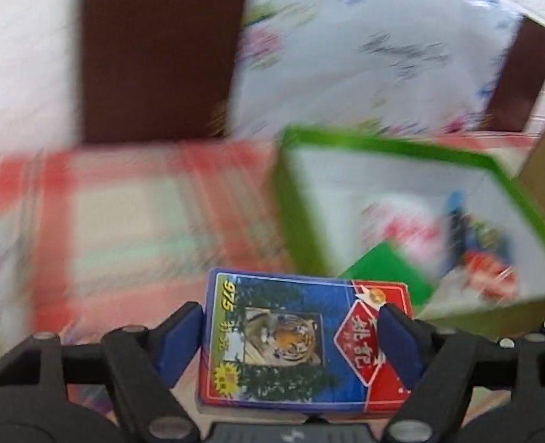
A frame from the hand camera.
Operator: Which lies at a shorter distance from the camera: the spot at 88,57 or the spot at 471,349?
Robot: spot at 471,349
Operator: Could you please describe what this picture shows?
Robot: Dark gripper fingers hold a small blue and red box printed with a tiger, with a plaid cloth and an open green-edged box of assorted items blurred behind it.
Operator: Say how far the open bright green cardboard box at 300,202 is from the spot at 88,57. Use inches. Just the number.
Robot: 9.6
Operator: Has the open bright green cardboard box at 300,202 got more than 20 inches of space between it and the camera? Reply YES or NO.
Robot: NO.
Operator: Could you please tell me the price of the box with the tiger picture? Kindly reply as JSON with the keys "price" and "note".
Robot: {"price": null, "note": "The price can't be determined from the photo."}
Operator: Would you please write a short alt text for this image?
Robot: A robotic gripper holds a small box with a tiger on it above a plaid cloth, near an open container.
Operator: please estimate depth for the spot at 270,59
Use inches. Just the number.
Robot: 16.2
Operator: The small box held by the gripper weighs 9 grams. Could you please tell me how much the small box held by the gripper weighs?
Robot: The small box held by the gripper weighs 9 grams.
